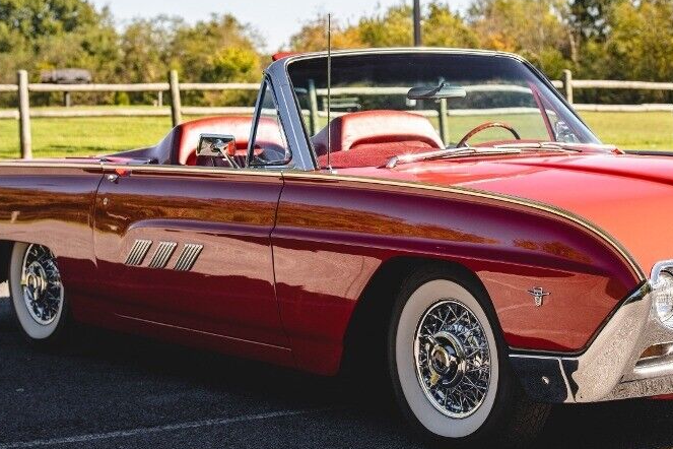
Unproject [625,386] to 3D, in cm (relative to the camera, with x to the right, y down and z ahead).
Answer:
(84, 47, 387)

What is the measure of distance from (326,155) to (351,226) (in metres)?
0.63

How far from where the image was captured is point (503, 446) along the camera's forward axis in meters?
4.27

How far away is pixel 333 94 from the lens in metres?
5.33

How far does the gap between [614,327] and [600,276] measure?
0.49ft

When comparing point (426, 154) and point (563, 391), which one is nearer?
point (563, 391)

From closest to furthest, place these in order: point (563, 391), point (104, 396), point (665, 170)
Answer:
point (563, 391)
point (665, 170)
point (104, 396)

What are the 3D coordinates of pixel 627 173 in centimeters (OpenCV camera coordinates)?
(99, -17, 452)

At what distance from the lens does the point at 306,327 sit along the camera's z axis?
188 inches

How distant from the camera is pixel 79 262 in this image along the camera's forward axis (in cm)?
606

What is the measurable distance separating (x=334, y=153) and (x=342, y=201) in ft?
1.85

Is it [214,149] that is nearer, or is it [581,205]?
[581,205]

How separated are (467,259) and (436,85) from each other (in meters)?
1.46

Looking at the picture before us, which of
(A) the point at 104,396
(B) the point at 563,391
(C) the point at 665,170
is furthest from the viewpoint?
(A) the point at 104,396

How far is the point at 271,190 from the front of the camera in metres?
5.02

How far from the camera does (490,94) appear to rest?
558 centimetres

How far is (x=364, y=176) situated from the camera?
470cm

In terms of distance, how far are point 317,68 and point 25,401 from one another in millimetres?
1757

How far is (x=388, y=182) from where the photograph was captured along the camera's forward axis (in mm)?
4536

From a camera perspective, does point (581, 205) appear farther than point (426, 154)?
No

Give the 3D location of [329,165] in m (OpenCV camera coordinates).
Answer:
(-0.03, -0.22, 5.06)

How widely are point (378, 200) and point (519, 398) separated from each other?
83 centimetres

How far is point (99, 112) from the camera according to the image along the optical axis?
2027 centimetres
